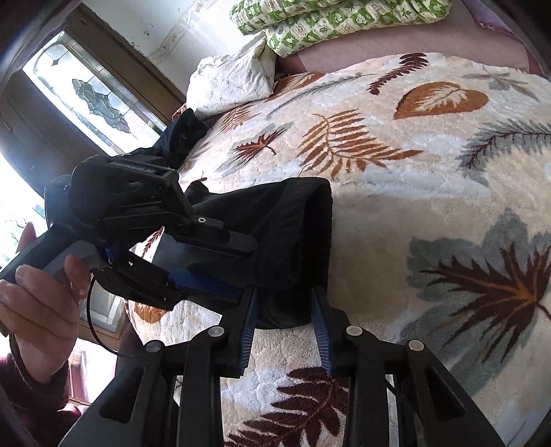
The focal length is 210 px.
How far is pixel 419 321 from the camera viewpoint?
0.108m

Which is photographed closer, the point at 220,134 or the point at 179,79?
the point at 220,134

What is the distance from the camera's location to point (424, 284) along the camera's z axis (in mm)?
118

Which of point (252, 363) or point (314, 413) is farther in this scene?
point (252, 363)

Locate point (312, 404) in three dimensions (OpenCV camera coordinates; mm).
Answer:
(21, 115, 109)

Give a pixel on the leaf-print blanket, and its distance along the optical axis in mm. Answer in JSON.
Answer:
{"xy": [430, 179], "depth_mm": 151}

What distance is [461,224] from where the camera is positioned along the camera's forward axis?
11.8cm

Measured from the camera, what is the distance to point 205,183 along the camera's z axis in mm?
374

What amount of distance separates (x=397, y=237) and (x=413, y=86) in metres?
0.282

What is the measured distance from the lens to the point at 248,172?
1.015 ft

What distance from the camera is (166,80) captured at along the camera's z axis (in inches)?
36.14

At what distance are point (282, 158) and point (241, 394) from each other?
28.7 cm

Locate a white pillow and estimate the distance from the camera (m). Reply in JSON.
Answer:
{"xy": [230, 79], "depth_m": 0.481}

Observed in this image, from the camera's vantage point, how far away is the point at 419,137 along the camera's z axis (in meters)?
0.180

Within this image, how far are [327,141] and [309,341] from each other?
9.44 inches

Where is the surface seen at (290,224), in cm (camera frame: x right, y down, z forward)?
(0.6, -0.8, 14.2)

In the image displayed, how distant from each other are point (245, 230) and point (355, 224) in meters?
0.092

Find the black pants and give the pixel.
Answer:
(293,240)

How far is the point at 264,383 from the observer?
0.135 metres

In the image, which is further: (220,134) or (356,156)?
(220,134)
